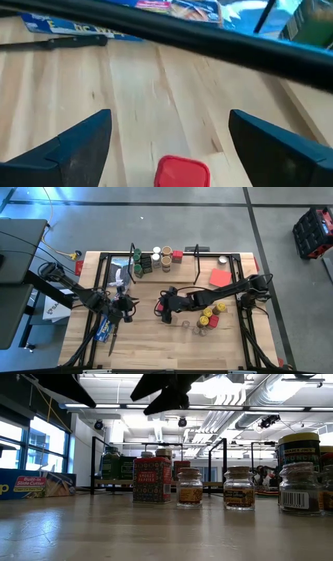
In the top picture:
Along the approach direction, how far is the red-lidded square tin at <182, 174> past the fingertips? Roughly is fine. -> 2in.
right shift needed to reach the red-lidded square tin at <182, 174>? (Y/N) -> Y.
